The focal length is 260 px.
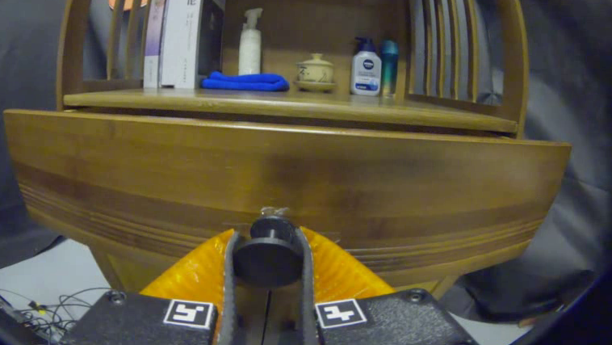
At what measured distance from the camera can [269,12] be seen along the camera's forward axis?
52.0 centimetres

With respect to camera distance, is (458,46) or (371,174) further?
(458,46)

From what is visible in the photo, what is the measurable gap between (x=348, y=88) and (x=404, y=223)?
0.51 metres

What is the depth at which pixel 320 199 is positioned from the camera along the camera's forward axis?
15.1 centimetres

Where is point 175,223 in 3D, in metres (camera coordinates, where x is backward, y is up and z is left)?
(-0.156, -0.043, 0.085)

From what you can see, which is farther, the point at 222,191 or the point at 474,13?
the point at 474,13

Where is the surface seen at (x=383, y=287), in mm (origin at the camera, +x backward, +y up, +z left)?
(-94, -55, -33)

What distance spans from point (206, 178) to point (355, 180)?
0.280 feet

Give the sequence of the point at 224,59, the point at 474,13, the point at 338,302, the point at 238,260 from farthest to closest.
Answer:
1. the point at 224,59
2. the point at 474,13
3. the point at 238,260
4. the point at 338,302

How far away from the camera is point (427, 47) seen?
42.1 centimetres

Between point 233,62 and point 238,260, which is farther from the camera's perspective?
point 233,62

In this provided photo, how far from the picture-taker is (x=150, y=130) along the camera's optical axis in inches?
5.12

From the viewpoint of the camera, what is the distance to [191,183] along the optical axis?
0.475 feet

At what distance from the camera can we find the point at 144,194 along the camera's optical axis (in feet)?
0.48

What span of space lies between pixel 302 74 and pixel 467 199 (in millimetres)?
478

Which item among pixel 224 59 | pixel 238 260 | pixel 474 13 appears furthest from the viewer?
pixel 224 59

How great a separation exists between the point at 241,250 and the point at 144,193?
0.280 ft

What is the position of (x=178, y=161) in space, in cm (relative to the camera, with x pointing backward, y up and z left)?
(-13.9, 0.5, 7.4)

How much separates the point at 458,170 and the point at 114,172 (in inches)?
8.91

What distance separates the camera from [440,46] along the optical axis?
376 mm

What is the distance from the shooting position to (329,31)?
1.803ft

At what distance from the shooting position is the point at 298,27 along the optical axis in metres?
0.54

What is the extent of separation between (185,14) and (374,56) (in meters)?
0.41
